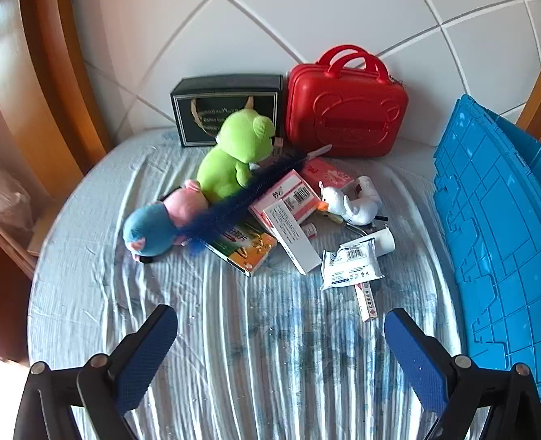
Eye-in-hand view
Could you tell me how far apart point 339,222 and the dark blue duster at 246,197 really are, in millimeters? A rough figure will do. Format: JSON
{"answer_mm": 201}
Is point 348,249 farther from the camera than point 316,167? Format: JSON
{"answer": false}
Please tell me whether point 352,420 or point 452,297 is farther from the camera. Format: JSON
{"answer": "point 452,297"}
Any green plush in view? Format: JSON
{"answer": true}
